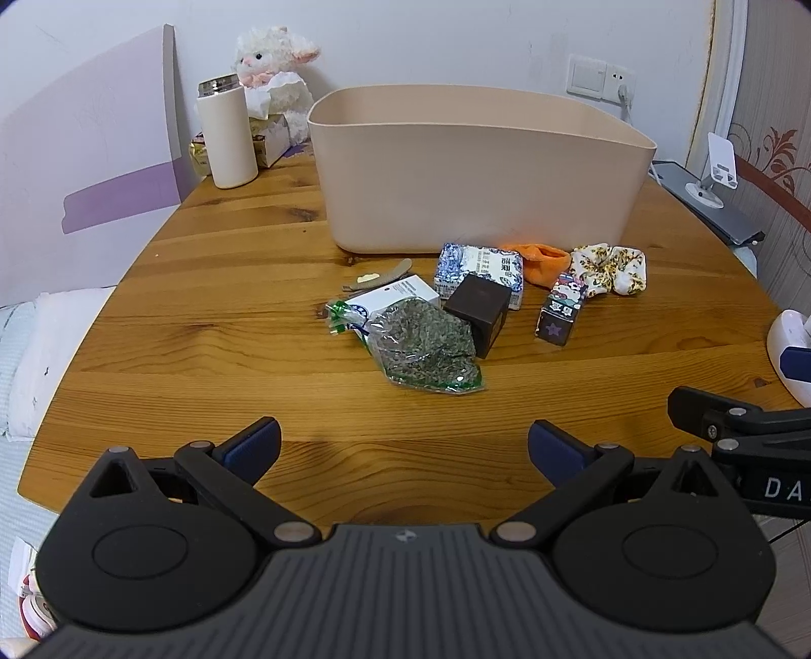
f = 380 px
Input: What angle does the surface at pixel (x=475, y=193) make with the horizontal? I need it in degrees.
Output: 85
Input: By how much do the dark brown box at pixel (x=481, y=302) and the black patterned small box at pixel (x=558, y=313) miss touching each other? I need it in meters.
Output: 0.023
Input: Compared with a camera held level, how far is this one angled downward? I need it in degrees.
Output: 45
